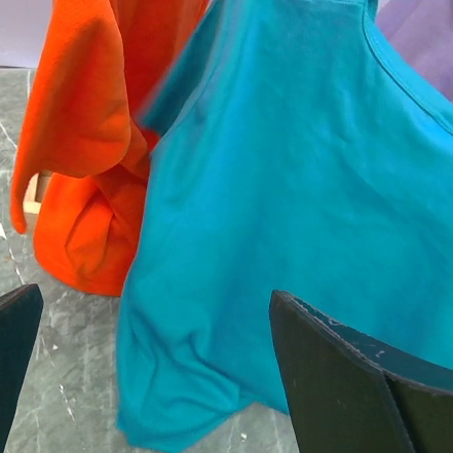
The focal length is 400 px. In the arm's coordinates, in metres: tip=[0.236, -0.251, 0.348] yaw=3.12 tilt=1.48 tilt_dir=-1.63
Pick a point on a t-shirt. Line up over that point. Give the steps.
T-shirt: pixel (109, 48)
Spot straight below the gripper: (49, 434)
Offset right in the image ≈ -0.034 m, after correcting for the viewing angle (in raw pixels, the point is right of the landing spot)
Offset up in the image ≈ 0.120 m
Image right, in the arm's axes = (cos(yaw), sin(yaw)) = (cos(3.12), sin(3.12)) = (-1.000, 0.022)
Image up, in the arm's axes = (-sin(yaw), cos(yaw)) = (-0.022, -1.000)
Move = offset right * image right + offset up * image up = -0.034 * (-1.000, 0.022) + 0.120 * (-0.022, -1.000) = (0.031, -0.121) m
New position = tip + move = (0.236, -0.251) + (0.031, -0.121) = (0.267, -0.372) m
Length of the move = sqrt(0.031^2 + (-0.121)^2) = 0.125 m
Lined up already (within 0.02 m)? 0.125 >= 0.02, so no
